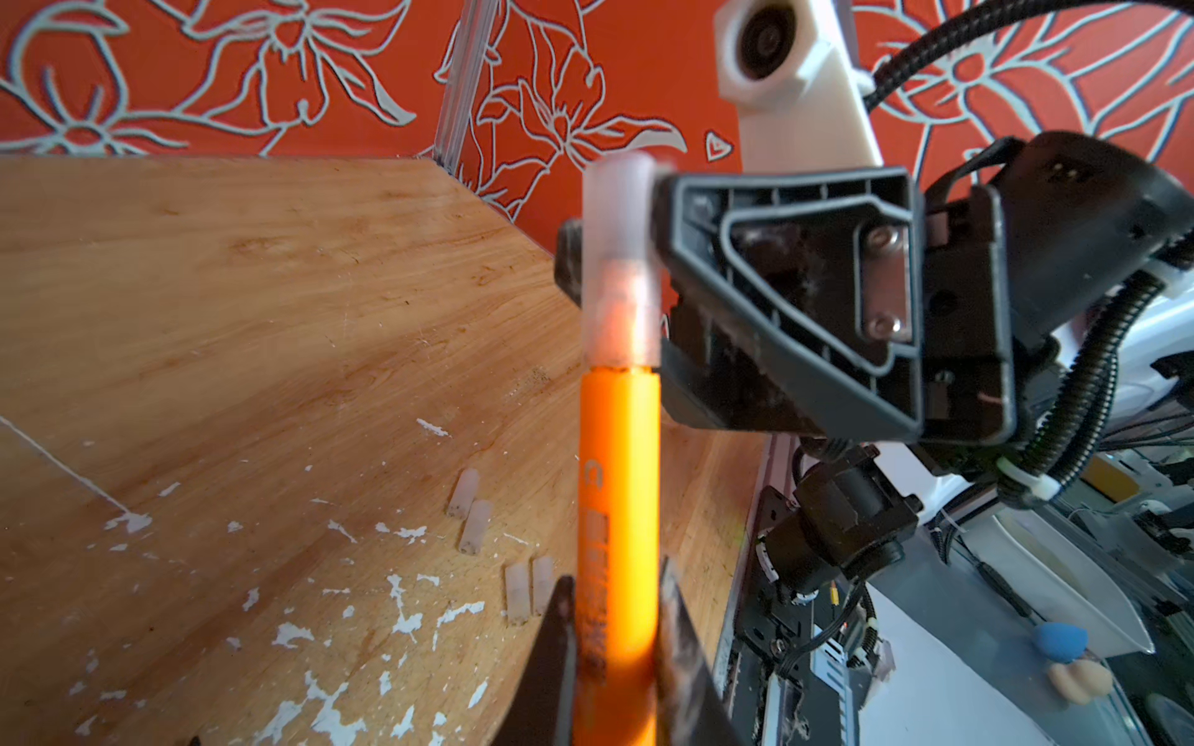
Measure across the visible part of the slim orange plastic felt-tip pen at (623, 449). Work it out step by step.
True size ≈ 1.4 cm
Edge pixels: (580, 448), (659, 450)
Size in pixels = √((659 − 580)² + (450 − 448)²) = 79 px
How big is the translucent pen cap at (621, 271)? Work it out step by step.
True size ≈ 3.5 cm
Edge pixels: (621, 153), (621, 368)
Size in pixels = 368 − 153 = 215 px
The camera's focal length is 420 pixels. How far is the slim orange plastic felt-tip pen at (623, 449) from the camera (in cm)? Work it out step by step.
Distance from the camera = focal length × true size / size in pixels = 420 × 1.4 / 79 = 7.4 cm
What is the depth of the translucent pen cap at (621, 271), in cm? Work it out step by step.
Distance from the camera = focal length × true size / size in pixels = 420 × 3.5 / 215 = 6.8 cm
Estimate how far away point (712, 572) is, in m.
0.393
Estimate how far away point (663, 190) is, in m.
0.073
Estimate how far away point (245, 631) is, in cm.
22.4
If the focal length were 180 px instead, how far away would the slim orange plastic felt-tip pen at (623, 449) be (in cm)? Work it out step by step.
Distance from the camera = focal length × true size / size in pixels = 180 × 1.4 / 79 = 3.2 cm
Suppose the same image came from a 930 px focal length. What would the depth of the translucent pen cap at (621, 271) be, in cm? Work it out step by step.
Distance from the camera = focal length × true size / size in pixels = 930 × 3.5 / 215 = 15.1 cm
